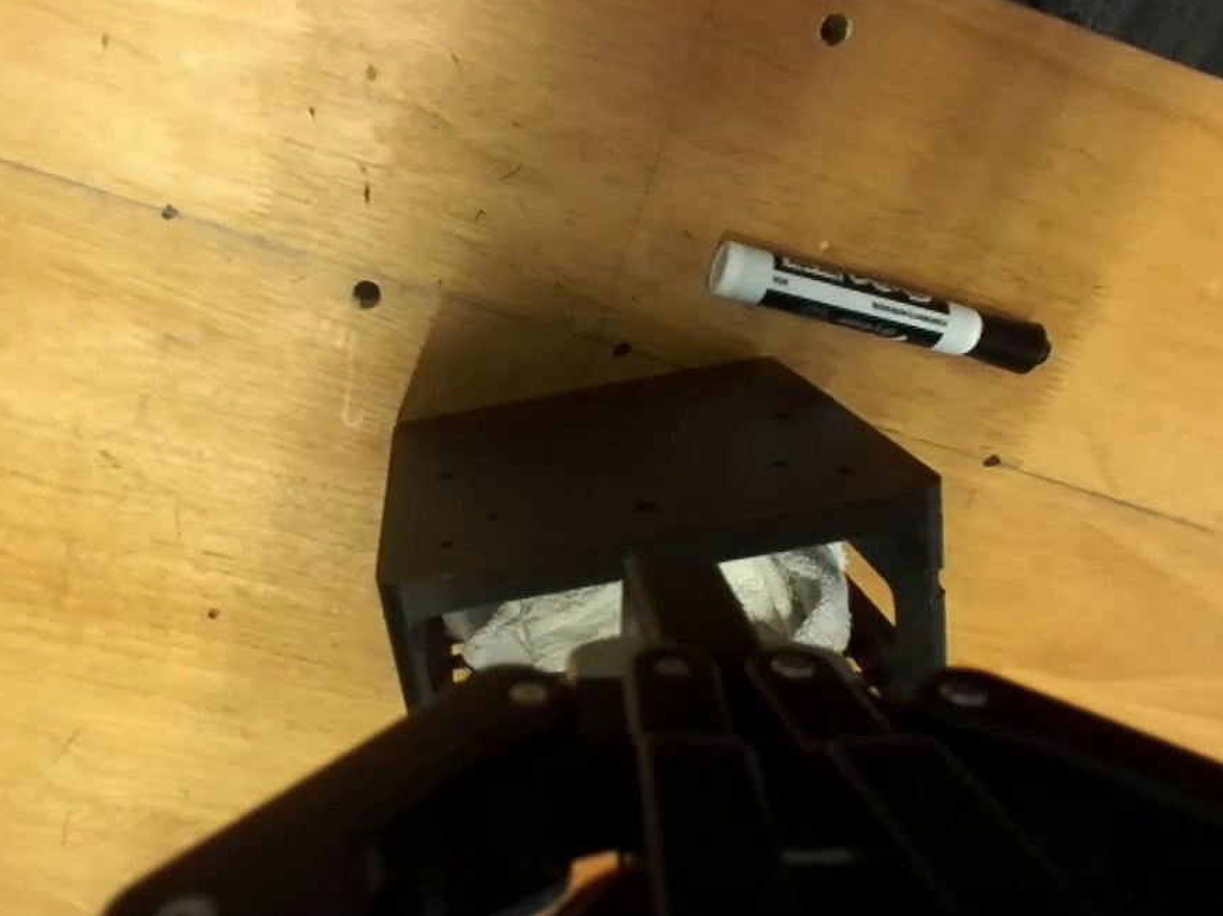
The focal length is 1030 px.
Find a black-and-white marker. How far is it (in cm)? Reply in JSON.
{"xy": [877, 307], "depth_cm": 34.1}
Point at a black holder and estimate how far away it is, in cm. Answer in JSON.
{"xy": [642, 461], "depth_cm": 28.4}
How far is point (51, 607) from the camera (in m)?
0.382
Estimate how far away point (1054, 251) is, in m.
0.356
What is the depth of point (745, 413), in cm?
30.9
